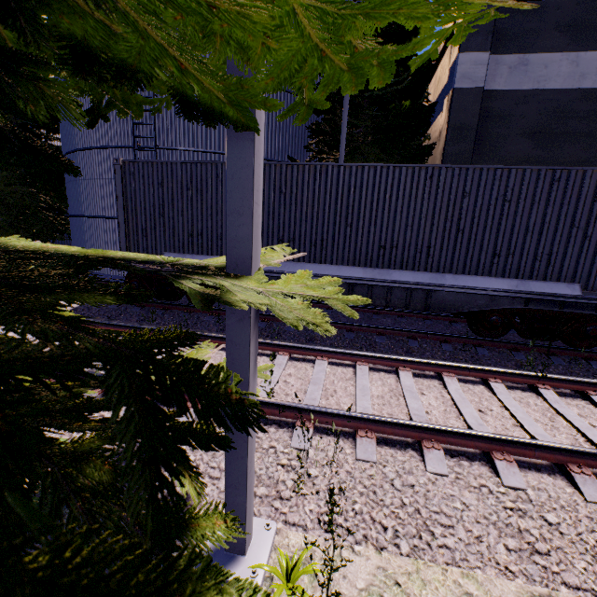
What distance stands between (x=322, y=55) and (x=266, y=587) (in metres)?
3.34

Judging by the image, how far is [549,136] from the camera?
997 cm

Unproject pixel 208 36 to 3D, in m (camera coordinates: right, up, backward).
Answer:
(-0.32, 0.94, -1.08)

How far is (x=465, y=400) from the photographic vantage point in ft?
15.5

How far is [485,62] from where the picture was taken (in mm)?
9703

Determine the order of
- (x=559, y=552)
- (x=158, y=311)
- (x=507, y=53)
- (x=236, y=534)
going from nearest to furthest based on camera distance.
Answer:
(x=236, y=534) < (x=559, y=552) < (x=158, y=311) < (x=507, y=53)

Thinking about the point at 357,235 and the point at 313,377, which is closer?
the point at 313,377

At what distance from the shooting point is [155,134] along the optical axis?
1270 cm

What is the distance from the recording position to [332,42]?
110 cm

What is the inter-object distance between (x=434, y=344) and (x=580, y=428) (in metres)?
3.27

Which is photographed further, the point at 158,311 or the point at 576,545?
the point at 158,311

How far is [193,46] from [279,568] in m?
4.09

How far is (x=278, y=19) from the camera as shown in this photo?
99cm

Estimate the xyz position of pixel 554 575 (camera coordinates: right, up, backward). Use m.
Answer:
(2.09, -2.26, -2.44)

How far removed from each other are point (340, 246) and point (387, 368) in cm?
318

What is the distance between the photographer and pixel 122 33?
108cm

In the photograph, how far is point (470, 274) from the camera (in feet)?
22.9

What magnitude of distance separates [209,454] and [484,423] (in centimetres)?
377

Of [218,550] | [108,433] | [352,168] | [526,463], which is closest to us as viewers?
[108,433]

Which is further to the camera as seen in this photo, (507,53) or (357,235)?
(507,53)

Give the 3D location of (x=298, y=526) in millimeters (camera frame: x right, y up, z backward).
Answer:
(-4, -2086, -2730)

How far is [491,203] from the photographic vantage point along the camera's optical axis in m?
6.57

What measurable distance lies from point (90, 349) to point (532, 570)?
144 inches
